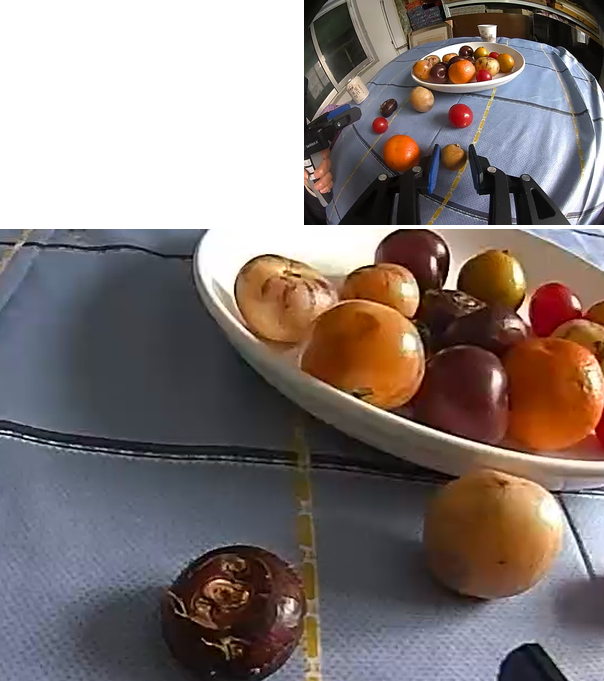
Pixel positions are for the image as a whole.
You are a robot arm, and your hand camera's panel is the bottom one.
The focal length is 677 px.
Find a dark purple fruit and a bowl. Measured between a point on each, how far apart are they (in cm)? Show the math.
Dark purple fruit: pixel (234, 613), depth: about 17.6 cm
Bowl: pixel (232, 305), depth: about 27.8 cm
Difference across the image: about 10.7 cm
Depth difference = 27.8 - 17.6 = 10.2 cm
Straight-line distance = sqrt(difference across the image^2 + depth difference^2) = sqrt(10.7^2 + 10.2^2) = 14.8 cm
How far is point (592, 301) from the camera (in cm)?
34.7
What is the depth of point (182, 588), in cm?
18.2
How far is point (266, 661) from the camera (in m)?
0.17
